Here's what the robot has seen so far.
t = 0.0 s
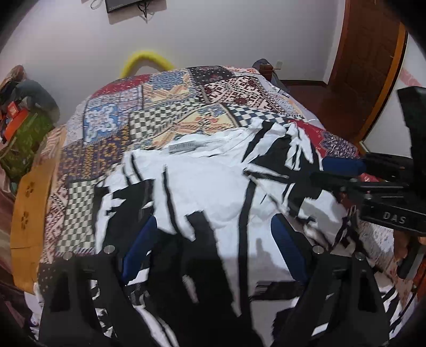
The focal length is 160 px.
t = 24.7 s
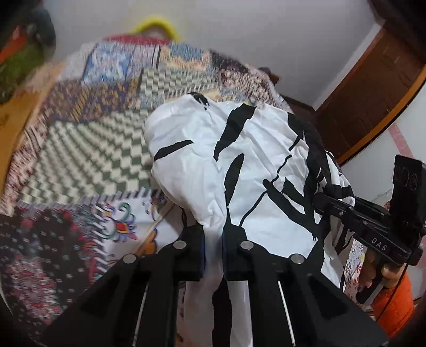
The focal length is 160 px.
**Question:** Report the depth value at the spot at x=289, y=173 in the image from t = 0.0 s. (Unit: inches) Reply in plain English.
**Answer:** The image puts the spot at x=289, y=173 in the image from t = 0.0 s at a depth of 8.3 inches.

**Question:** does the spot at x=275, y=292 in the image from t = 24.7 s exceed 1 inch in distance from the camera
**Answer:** Yep

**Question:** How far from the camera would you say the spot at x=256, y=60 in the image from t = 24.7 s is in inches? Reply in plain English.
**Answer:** From the lens, the spot at x=256, y=60 in the image from t = 24.7 s is about 48.5 inches away.

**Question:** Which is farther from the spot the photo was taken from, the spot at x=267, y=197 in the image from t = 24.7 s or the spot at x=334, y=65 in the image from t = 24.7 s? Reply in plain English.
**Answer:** Comparing the spot at x=334, y=65 in the image from t = 24.7 s and the spot at x=267, y=197 in the image from t = 24.7 s, the more distant object is the spot at x=334, y=65 in the image from t = 24.7 s.

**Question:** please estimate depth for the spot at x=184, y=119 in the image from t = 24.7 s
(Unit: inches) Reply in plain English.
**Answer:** The spot at x=184, y=119 in the image from t = 24.7 s is at a depth of 5.0 inches.

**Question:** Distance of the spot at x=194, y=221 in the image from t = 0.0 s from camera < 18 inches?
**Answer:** Yep

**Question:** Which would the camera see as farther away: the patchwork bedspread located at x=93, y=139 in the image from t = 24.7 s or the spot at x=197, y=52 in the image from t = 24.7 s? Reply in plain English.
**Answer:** Comparing how far the patchwork bedspread located at x=93, y=139 in the image from t = 24.7 s and the spot at x=197, y=52 in the image from t = 24.7 s are from the camera, the farther is the spot at x=197, y=52 in the image from t = 24.7 s.

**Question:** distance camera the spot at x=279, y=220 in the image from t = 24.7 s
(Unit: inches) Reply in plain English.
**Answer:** The spot at x=279, y=220 in the image from t = 24.7 s appears at a camera distance of 5.5 inches.

